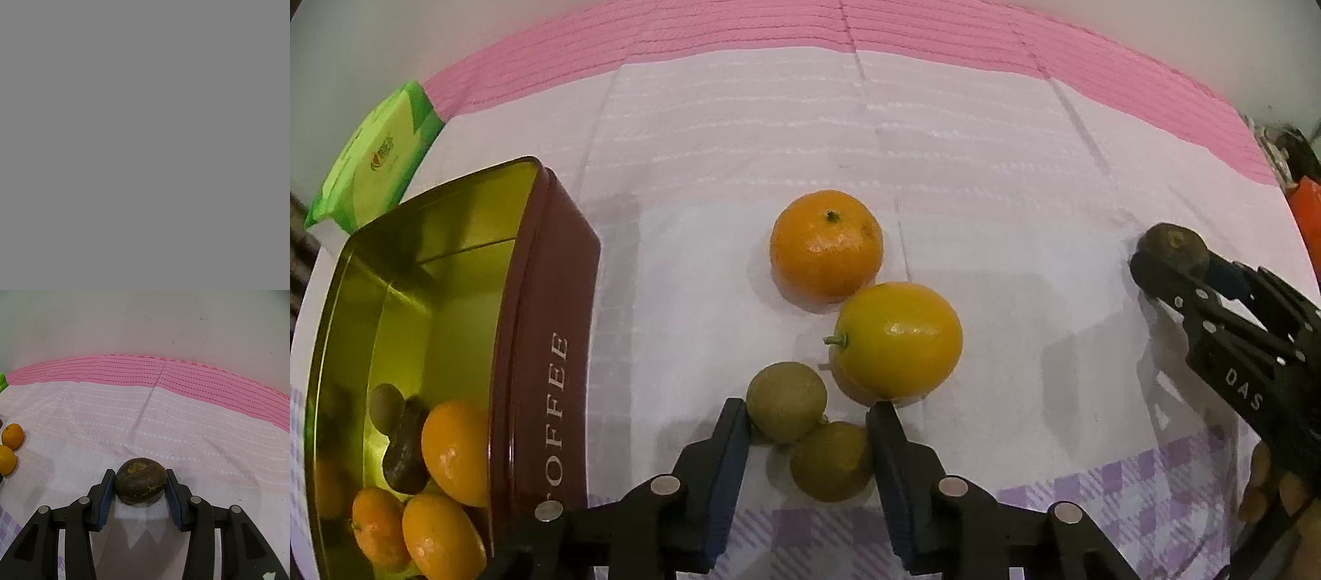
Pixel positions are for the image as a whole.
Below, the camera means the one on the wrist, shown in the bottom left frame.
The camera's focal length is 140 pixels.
- Tell me how far into the scene the dark brown fruit near 140,480 sits, measured from the camera. Report lengths in cm. Answer in a sentence.
- The dark brown fruit near 140,480 appears at a camera distance of 9.5 centimeters.
- Estimate the dark brown fruit near 140,480's real width, not how big it looks in the image. Report lengths in cm. Answer in a sentence.
- The dark brown fruit near 140,480 measures 4.1 centimeters across.
